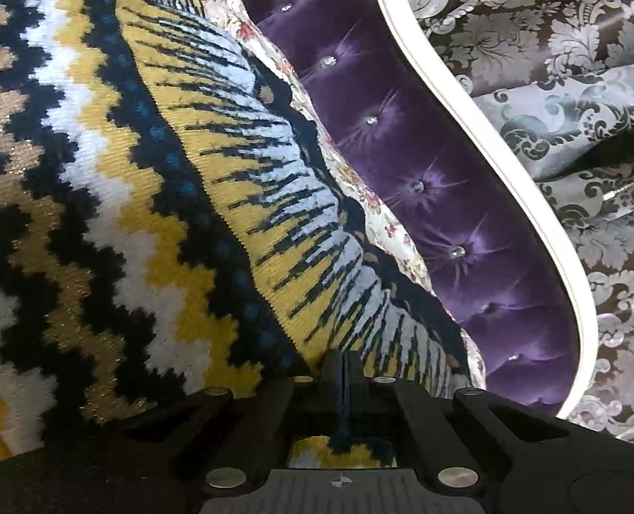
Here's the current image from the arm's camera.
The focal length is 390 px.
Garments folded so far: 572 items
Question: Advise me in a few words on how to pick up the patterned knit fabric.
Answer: Pinch a fold gently, avoiding snags.

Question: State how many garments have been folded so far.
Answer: So far, 572 items have been folded.

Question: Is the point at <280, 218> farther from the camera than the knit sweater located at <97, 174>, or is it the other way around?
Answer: point at <280, 218>

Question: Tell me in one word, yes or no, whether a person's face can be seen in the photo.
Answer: No

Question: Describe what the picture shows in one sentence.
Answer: A dark gripper is positioned over a knit textile with zigzag patterns in black, yellow, white and gold, lying beside purple tufted upholstery with a white curved frame and silvery floral fabric.

